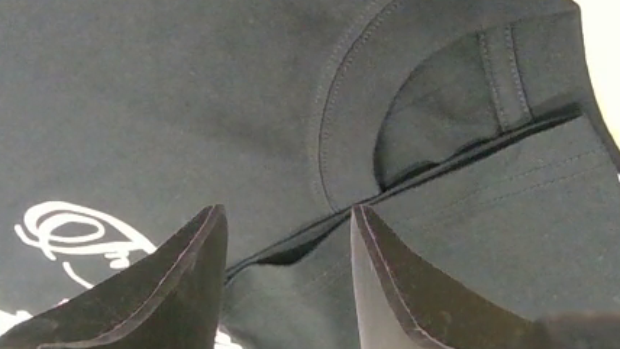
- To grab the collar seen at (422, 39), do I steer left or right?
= right
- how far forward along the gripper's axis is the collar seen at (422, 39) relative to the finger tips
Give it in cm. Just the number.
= 6.9
